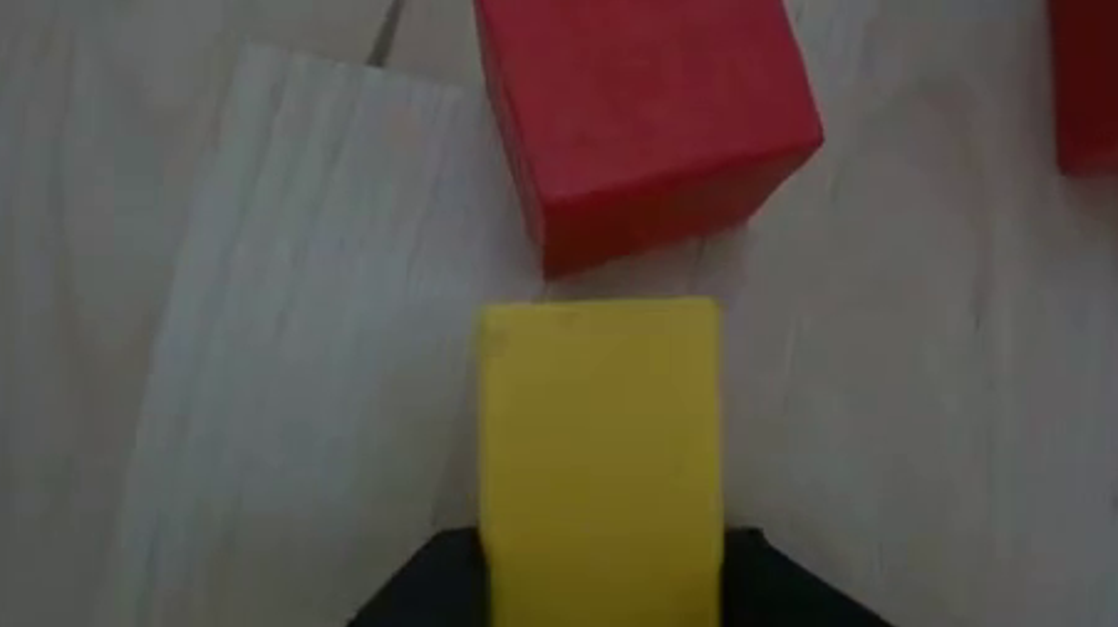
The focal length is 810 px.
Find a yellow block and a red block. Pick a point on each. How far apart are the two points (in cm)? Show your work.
Yellow block: at (598, 425), depth ≈ 8.4 cm
Red block: at (640, 102), depth ≈ 7.0 cm
Offset in the image plane ≈ 2.8 cm
Depth offset = 8.4 - 7.0 = 1.4 cm
Total distance = sqrt(offset in the image plane^2 + depth offset^2) = sqrt(2.8^2 + 1.4^2) = 3.1 cm
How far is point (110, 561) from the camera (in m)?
0.101
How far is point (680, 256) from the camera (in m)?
0.101
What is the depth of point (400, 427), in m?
0.101
